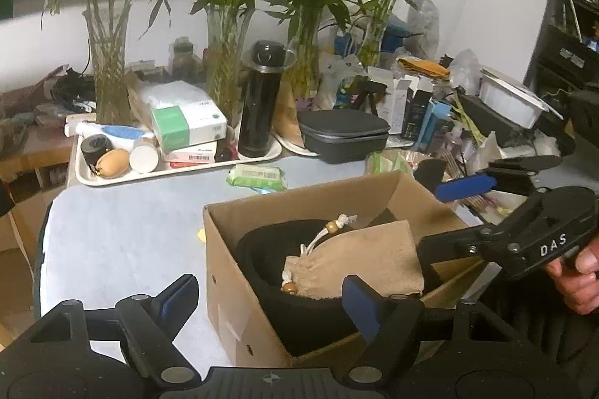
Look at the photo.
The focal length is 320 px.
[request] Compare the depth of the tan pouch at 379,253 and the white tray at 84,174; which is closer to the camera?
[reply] Going with the tan pouch.
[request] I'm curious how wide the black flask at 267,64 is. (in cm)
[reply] Just about 6 centimetres.
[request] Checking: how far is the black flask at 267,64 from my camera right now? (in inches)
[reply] That's 21 inches.
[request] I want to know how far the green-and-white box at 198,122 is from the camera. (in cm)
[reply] It's roughly 57 centimetres from the lens.
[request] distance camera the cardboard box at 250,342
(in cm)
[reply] 23 centimetres.
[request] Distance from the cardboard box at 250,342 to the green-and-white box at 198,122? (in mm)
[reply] I get 452 millimetres.
